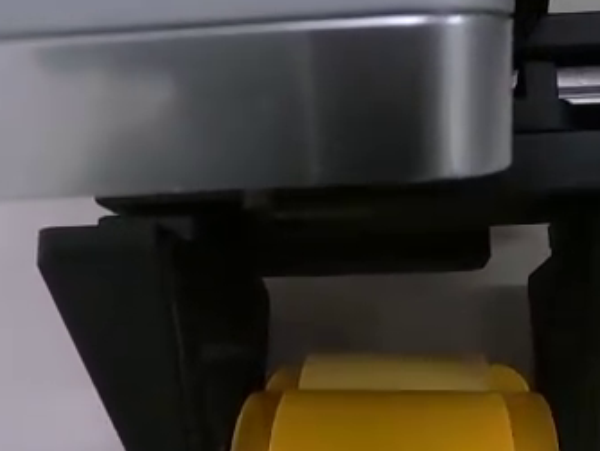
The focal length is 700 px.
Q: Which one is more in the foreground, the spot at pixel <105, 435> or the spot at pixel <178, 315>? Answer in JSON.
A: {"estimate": "spot at pixel <178, 315>"}
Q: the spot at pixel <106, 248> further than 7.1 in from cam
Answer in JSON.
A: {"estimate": false}
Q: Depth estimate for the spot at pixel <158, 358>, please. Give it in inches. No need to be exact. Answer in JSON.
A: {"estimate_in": 4}
